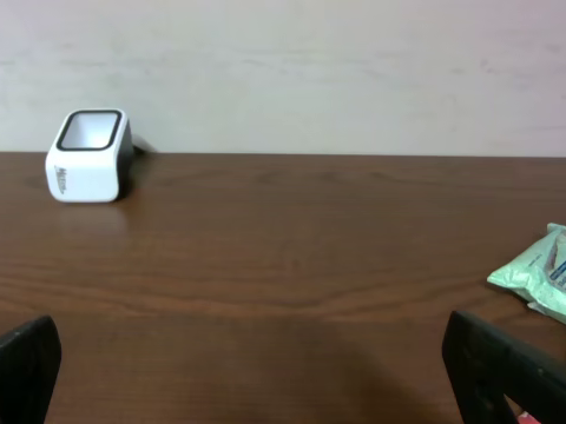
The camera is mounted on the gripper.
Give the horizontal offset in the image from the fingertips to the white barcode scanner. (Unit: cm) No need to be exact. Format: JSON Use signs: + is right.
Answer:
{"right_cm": -19}
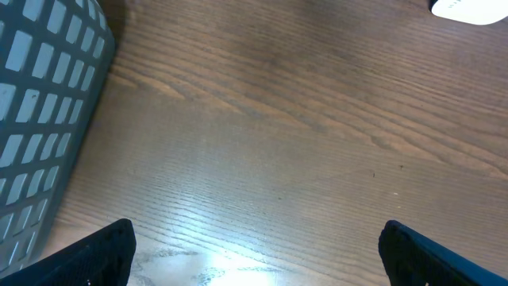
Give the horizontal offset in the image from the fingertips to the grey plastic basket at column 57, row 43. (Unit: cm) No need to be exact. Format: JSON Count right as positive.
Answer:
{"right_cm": -16}
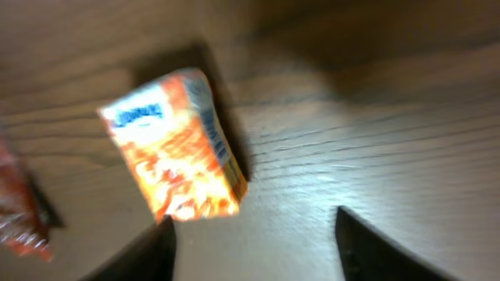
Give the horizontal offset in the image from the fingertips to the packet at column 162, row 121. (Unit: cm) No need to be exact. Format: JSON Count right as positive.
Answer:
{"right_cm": -4}
